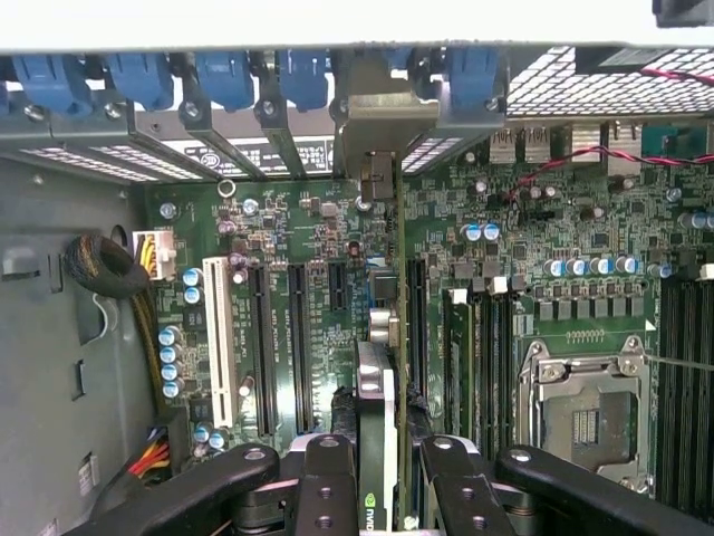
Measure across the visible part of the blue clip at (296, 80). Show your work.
True size ~ 1.1 cm
Edges: (280, 81), (327, 79)
Size in the image = sqrt((327 - 280)**2 + (81 - 79)**2) = 47 px
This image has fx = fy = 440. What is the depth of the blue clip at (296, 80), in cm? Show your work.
Depth = focal length * true size / size in the image = 440 * 1.1 / 47 = 10.3 cm
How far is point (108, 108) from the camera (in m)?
0.113
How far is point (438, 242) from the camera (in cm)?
23.3
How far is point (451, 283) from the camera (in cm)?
23.4
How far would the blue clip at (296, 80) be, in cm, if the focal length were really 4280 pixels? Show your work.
Depth = focal length * true size / size in the image = 4280 * 1.1 / 47 = 100.2 cm
